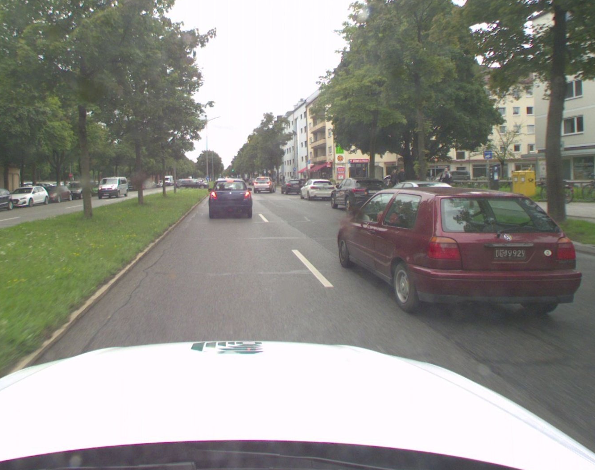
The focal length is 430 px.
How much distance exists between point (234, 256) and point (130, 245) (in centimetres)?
202

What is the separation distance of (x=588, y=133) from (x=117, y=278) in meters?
41.8

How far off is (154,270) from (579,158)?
137 feet

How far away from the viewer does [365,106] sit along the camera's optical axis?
2336 centimetres

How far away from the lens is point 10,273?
5.29m

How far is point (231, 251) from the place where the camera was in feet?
29.8

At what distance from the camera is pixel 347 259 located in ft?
24.5

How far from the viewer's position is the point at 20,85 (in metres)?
9.16

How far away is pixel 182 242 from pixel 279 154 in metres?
68.8

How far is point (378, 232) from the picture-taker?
6.08 m

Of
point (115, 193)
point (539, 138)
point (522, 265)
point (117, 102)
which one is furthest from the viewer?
point (539, 138)

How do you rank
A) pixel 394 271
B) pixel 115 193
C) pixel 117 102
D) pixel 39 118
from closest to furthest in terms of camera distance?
pixel 394 271 → pixel 117 102 → pixel 39 118 → pixel 115 193

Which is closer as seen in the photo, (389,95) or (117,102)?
(117,102)

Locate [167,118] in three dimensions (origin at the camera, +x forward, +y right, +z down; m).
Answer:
(20.48, -6.64, -5.75)

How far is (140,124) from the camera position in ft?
53.9

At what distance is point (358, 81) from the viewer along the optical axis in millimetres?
23369

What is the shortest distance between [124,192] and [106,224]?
99.2ft

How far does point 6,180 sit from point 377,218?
50.2 metres

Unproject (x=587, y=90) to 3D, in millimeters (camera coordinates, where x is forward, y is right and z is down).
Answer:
(37818, 22396, -11561)

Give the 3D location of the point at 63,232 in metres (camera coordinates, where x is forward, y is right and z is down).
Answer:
(9.82, -5.74, -0.03)

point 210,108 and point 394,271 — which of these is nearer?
point 394,271

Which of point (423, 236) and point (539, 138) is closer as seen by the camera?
point (423, 236)

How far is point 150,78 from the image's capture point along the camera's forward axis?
10842 millimetres
